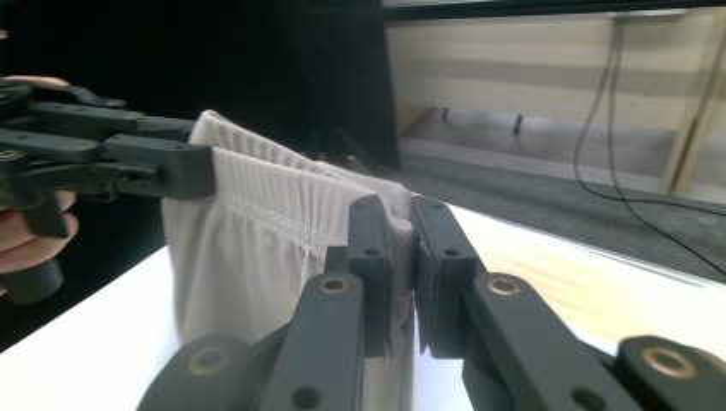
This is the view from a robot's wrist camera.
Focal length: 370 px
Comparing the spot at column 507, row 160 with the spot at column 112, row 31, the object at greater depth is the spot at column 507, row 160.
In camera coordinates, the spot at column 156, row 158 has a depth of 5.8 inches.
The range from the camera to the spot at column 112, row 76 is 35.3 inches.
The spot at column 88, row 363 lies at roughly 15.0 inches from the camera.
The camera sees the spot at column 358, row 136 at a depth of 58.8 inches.
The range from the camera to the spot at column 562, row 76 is 48.7 inches.
